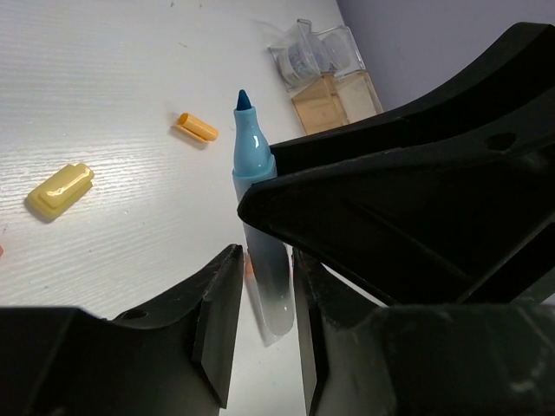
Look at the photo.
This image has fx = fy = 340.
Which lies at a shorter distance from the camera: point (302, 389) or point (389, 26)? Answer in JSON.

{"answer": "point (302, 389)"}

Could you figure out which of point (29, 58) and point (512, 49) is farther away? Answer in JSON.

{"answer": "point (29, 58)"}

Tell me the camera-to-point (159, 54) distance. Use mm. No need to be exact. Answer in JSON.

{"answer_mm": 355}

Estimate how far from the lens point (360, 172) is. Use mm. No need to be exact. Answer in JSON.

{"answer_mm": 101}

